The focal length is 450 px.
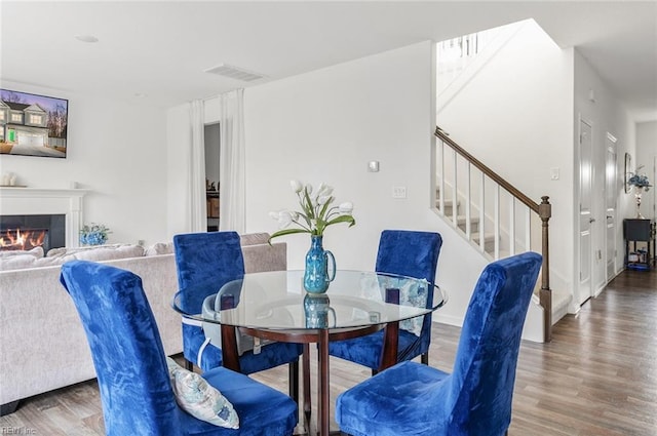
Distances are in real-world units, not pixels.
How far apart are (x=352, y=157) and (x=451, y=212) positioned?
133 centimetres

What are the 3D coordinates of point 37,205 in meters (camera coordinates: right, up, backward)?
(-3.65, 0.15, -5.67)

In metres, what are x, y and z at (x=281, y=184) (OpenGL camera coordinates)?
(-0.55, 0.40, -5.29)

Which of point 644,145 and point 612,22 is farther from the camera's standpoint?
point 644,145

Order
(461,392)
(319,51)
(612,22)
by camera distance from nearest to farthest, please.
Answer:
(461,392) < (612,22) < (319,51)

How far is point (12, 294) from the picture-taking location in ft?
7.54

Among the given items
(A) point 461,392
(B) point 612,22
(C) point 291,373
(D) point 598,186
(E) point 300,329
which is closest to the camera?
(A) point 461,392

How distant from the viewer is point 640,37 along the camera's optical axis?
3.94 meters

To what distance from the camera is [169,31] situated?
375cm

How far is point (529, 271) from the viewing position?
1341 millimetres

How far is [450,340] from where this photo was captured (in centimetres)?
358

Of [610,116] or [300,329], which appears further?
[610,116]

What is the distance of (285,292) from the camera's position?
2.15 metres

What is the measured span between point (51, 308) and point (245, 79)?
3.51 metres

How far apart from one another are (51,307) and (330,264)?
156 cm

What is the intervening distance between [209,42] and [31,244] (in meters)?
3.71

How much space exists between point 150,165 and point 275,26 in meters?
3.99

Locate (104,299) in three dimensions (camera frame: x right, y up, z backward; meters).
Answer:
(-0.58, -0.21, -1.16)

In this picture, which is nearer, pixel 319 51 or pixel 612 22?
pixel 612 22

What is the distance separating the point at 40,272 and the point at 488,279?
228cm

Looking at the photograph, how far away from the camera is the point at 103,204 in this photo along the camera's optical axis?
6340 millimetres

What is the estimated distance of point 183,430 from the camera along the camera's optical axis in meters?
1.28

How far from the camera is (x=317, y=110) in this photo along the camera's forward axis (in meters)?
4.89
